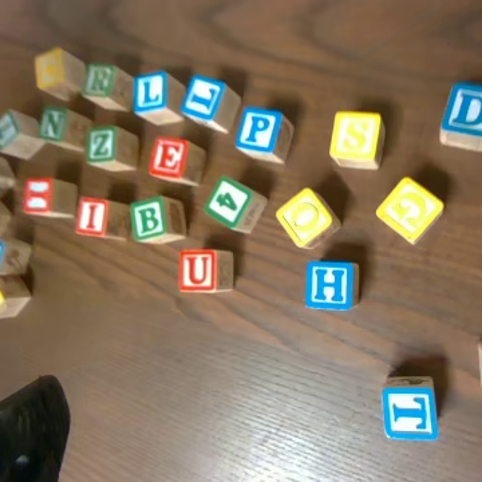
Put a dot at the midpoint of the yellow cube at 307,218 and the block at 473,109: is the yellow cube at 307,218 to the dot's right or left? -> Left
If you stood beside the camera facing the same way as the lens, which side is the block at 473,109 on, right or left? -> Right
